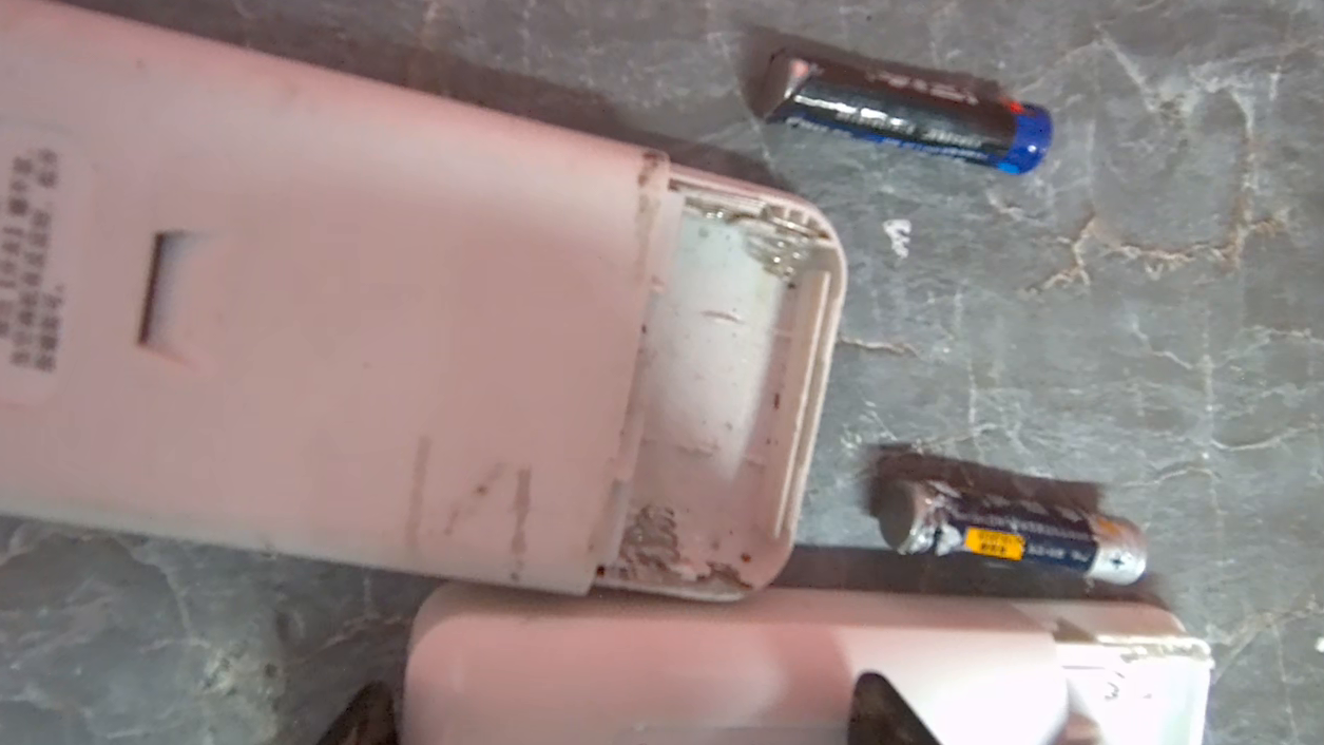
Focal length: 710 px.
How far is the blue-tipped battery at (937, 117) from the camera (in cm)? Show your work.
Physical size ≈ 4.4 cm
Endpoints: (764, 79), (1050, 142)
Size in pixels = sqrt((1050 - 764)^2 + (142 - 79)^2) = 293 px
Depth = focal length * physical size / size in pixels = 710 * 4.4 / 293 = 10.7 cm
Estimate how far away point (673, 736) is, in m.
0.092
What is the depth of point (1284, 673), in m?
0.131
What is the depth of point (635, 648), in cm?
9.3
